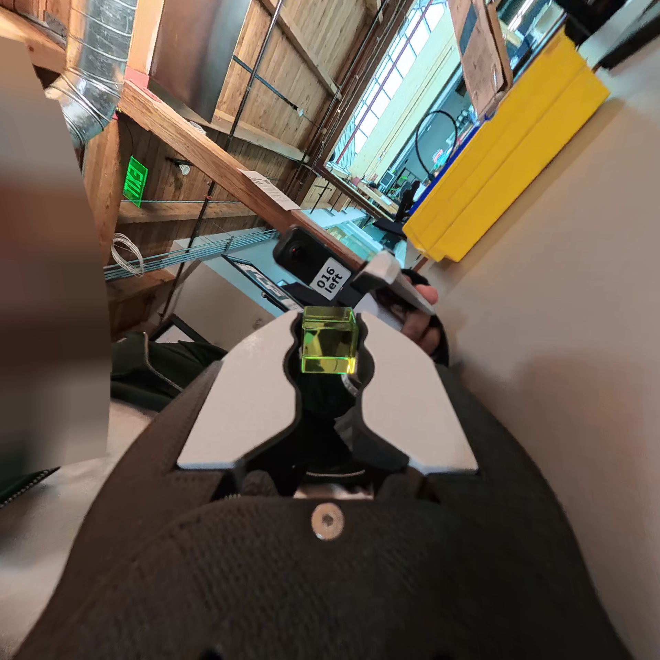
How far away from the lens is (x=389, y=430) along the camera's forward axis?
7.2 centimetres

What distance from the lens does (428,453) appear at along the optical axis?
0.067 meters

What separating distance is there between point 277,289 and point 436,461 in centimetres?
100.1

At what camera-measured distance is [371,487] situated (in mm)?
312

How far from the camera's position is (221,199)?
4.711 meters

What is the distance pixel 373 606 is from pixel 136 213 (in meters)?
3.987

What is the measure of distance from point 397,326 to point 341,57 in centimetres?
659.6

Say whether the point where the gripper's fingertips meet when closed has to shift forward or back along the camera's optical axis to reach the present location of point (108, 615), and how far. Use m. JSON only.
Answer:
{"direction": "back", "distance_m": 0.106}

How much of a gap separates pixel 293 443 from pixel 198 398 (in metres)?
0.031

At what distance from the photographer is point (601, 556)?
3.67 inches

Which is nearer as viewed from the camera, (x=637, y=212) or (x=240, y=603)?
(x=240, y=603)

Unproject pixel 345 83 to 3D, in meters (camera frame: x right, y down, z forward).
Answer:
(0.273, -4.400, 4.947)

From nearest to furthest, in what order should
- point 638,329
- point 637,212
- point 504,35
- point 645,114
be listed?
point 638,329, point 637,212, point 645,114, point 504,35

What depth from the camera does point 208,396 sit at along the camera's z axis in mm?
81

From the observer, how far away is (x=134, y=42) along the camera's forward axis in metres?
1.820

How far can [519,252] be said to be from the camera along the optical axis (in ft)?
0.952

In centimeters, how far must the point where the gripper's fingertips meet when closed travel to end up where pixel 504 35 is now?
605.1

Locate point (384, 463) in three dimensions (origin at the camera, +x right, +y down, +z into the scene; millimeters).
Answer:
(14, 34, 71)

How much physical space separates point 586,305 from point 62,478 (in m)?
0.412

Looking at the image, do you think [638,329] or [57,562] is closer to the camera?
[638,329]

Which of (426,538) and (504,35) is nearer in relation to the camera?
(426,538)

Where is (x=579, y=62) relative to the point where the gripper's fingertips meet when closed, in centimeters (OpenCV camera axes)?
(31.0, -32.5, 19.8)

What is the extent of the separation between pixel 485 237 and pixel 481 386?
310 mm

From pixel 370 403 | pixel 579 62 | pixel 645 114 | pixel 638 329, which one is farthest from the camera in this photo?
pixel 579 62

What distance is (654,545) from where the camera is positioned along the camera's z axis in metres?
0.085

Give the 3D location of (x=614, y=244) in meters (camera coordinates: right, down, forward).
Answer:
(0.187, -0.056, 0.182)

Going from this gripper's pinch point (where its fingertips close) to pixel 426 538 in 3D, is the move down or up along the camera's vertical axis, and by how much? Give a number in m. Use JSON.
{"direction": "down", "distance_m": 0.044}
